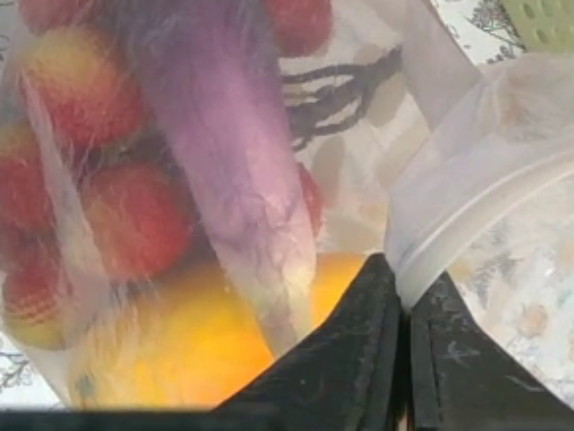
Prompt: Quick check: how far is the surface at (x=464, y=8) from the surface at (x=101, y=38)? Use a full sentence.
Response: distance from the surface at (x=464, y=8) to the surface at (x=101, y=38) is roughly 23.1 cm

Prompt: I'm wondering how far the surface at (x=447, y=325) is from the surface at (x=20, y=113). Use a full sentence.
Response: distance from the surface at (x=20, y=113) to the surface at (x=447, y=325) is roughly 19.6 cm

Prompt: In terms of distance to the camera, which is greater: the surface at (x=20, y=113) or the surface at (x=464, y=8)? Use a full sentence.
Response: Between the surface at (x=20, y=113) and the surface at (x=464, y=8), the one lying at greater depth is the surface at (x=464, y=8).

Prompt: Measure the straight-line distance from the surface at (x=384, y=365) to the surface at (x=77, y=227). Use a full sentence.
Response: In the real scene, the surface at (x=384, y=365) and the surface at (x=77, y=227) are separated by 17.6 cm, point to point.

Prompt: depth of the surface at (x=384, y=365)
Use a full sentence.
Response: In camera coordinates, the surface at (x=384, y=365) has a depth of 9.6 cm.

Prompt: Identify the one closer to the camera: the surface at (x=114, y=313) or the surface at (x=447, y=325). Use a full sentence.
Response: Of the surface at (x=114, y=313) and the surface at (x=447, y=325), the camera is closer to the surface at (x=447, y=325).

